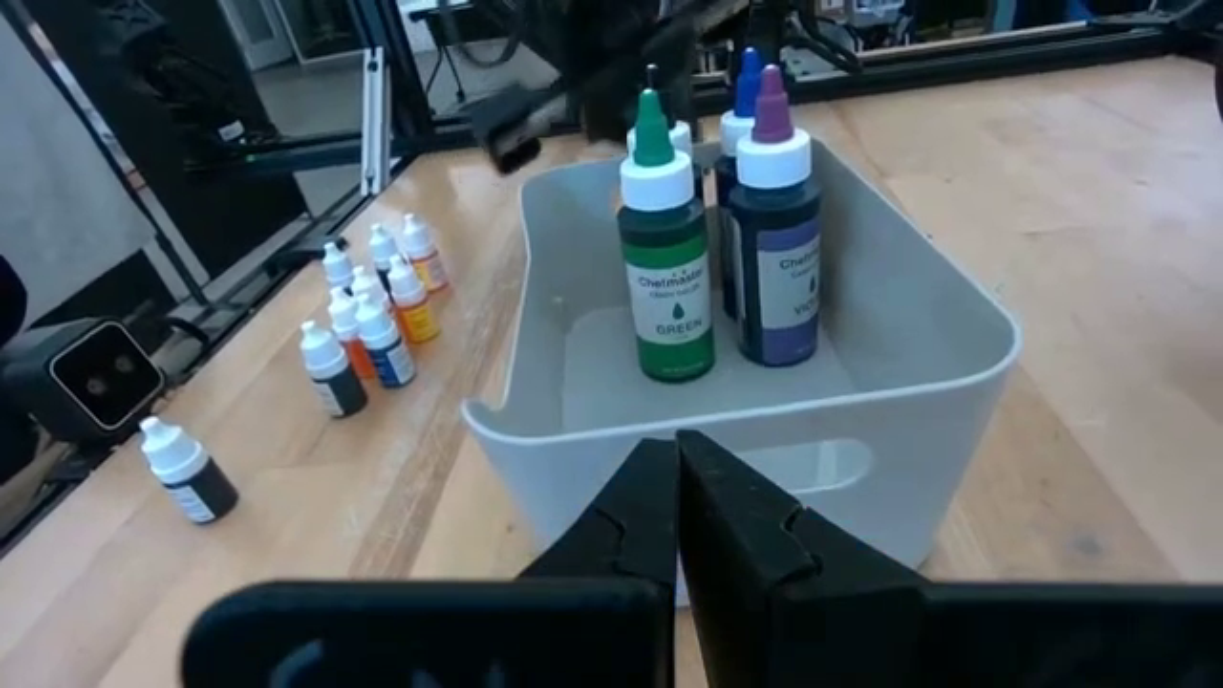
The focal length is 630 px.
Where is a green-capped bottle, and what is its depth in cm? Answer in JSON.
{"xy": [660, 218], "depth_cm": 23.3}
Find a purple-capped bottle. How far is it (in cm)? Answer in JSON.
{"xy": [774, 197], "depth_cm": 23.3}
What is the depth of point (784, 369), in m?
0.271
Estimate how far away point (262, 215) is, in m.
2.806
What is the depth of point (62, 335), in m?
0.297
